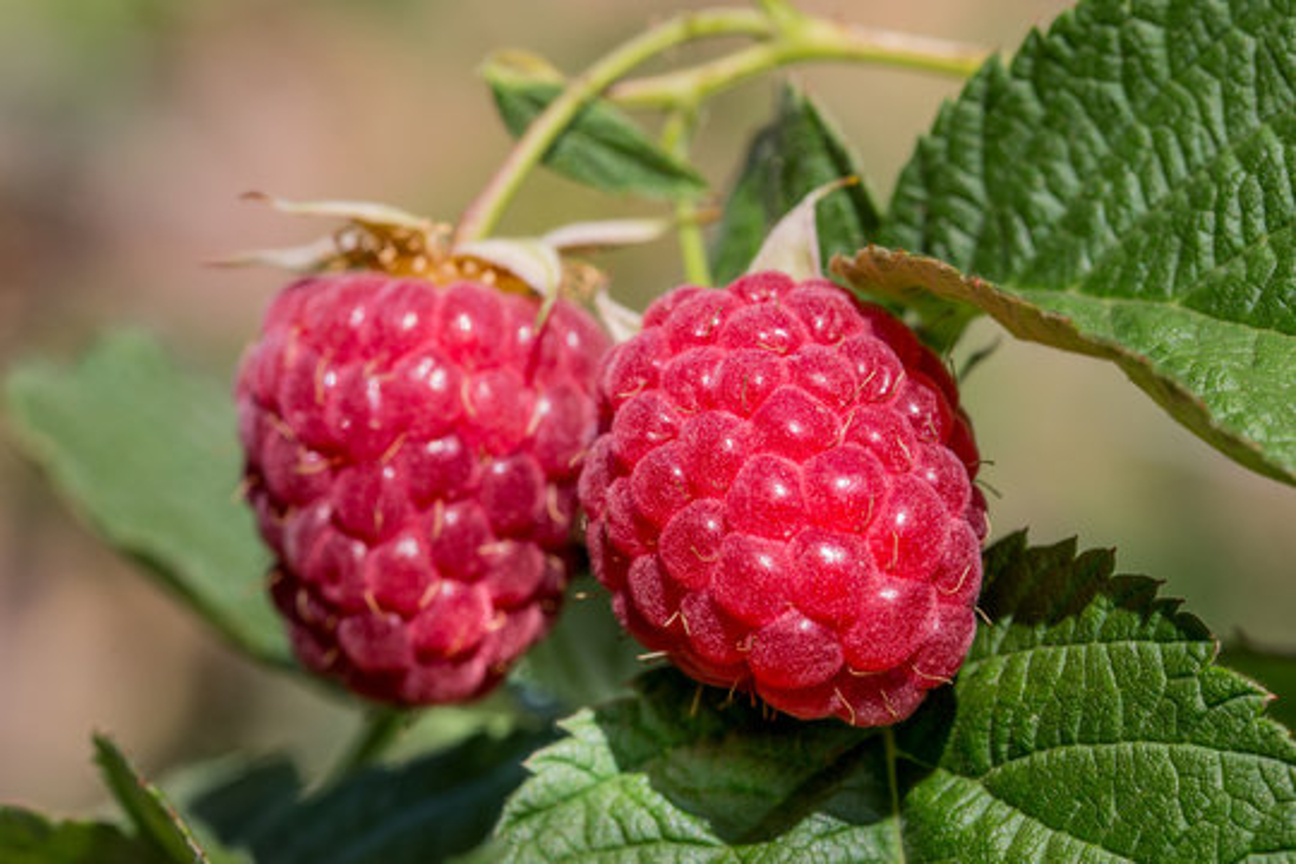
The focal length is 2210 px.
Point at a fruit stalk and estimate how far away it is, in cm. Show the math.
Position in the image: (591, 90)
Endpoints: (457, 234), (752, 10)
Size in the image = √((752 − 457)² + (234 − 10)²) = 370 px
True size ≈ 1.9 cm
Distance from the camera = focal length × true size ÷ size in the image = 2210 × 1.9 ÷ 370 = 11.3 cm
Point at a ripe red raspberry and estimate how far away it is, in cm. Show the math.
Position in the image: (788, 500)
Endpoints: (678, 289), (903, 716)
Size in the image = √((903 − 678)² + (716 − 289)²) = 483 px
True size ≈ 2.1 cm
Distance from the camera = focal length × true size ÷ size in the image = 2210 × 2.1 ÷ 483 = 9.6 cm
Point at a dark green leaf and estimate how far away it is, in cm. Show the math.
Position in the image: (594, 142)
Endpoints: (486, 78), (697, 195)
Size in the image = √((697 − 486)² + (195 − 78)²) = 241 px
True size ≈ 1.3 cm
Distance from the camera = focal length × true size ÷ size in the image = 2210 × 1.3 ÷ 241 = 11.9 cm
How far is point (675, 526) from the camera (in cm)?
9.5
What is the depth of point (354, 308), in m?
0.110
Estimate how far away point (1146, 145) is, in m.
0.101
